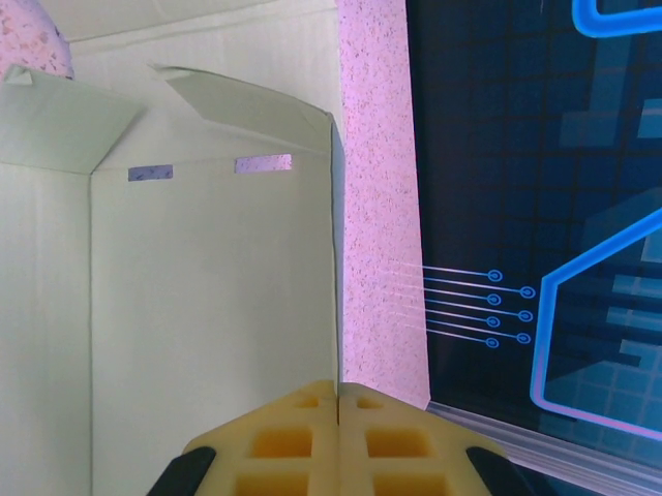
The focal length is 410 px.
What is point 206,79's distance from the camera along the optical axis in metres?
0.156

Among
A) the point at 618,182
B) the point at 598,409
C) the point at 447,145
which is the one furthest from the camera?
the point at 598,409

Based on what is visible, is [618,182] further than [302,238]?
Yes

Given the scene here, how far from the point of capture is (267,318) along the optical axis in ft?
0.523

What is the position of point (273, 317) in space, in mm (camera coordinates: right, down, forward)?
(-23, 26, 158)

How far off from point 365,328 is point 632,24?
1.141 ft

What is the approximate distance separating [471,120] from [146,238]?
367 millimetres

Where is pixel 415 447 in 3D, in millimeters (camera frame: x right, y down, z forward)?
(15, 35, 72)

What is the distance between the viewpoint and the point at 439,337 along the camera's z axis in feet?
1.976

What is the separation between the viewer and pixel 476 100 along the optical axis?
0.421m

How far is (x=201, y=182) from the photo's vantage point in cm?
17.3

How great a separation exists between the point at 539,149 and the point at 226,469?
17.51 inches

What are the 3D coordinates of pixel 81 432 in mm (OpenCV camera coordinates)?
(-118, 85, 188)

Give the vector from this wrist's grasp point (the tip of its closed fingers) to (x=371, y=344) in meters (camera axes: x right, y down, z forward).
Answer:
(0.039, 0.060, 0.319)

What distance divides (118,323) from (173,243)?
0.049m

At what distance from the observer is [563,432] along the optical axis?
0.571 meters

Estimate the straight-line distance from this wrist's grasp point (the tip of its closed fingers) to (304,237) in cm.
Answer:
6.8

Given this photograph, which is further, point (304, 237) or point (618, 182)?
point (618, 182)

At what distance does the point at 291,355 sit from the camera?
0.502ft

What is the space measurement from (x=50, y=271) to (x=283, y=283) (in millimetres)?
105

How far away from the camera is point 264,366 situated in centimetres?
16.1

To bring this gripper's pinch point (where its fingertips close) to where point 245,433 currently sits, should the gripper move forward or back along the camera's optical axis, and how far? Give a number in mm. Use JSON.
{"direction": "back", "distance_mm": 24}

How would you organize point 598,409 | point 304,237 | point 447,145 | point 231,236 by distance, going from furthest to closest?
1. point 598,409
2. point 447,145
3. point 231,236
4. point 304,237

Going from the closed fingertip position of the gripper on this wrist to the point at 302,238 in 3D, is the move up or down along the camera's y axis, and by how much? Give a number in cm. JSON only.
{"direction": "up", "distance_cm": 4.0}

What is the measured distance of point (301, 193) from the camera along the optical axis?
5.75 inches

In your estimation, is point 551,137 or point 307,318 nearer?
point 307,318

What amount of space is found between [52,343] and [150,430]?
0.059 metres
